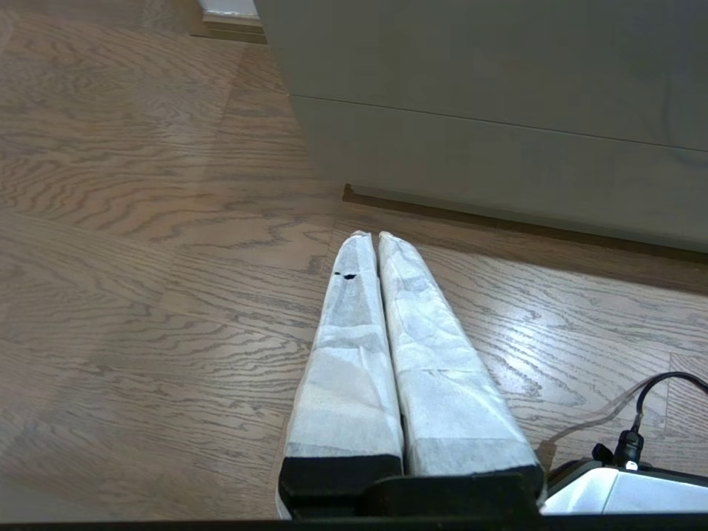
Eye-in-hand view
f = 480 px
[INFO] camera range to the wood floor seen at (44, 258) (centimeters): 99.1
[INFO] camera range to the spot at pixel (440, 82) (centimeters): 54.1
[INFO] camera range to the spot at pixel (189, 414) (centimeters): 86.9
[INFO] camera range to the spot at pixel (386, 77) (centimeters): 55.2
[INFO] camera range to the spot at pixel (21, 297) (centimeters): 97.2
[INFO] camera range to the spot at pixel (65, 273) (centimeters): 97.5
